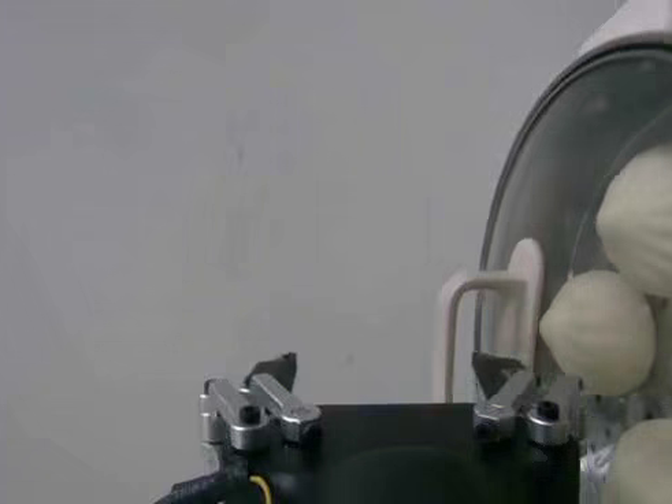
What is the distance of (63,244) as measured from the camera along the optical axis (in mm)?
536

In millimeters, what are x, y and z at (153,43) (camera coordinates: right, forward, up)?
(-209, 529, 240)

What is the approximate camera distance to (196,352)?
522 mm

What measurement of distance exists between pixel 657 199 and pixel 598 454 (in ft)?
0.625

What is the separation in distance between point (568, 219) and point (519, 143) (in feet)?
0.228

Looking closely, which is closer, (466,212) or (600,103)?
(600,103)

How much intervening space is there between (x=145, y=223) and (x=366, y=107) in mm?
288

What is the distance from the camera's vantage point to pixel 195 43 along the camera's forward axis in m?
0.527

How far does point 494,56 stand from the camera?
0.510 m

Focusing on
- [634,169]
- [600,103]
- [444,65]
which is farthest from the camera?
[444,65]

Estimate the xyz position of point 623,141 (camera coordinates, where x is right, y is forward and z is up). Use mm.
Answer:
(179, 268, 68)

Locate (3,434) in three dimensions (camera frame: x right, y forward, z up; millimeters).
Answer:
(-383, 534, -211)

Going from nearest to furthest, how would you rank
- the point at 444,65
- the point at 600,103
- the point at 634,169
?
1. the point at 634,169
2. the point at 600,103
3. the point at 444,65

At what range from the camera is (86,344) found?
532mm

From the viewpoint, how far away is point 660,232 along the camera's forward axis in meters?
0.199

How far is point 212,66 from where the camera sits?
0.527m

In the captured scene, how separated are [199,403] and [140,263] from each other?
0.174 metres

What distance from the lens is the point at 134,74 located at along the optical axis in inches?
20.94

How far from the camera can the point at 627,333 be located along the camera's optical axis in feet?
0.805

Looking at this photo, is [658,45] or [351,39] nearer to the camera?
[658,45]

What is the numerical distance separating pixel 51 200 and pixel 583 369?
56.8 cm

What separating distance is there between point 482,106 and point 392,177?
13.3cm
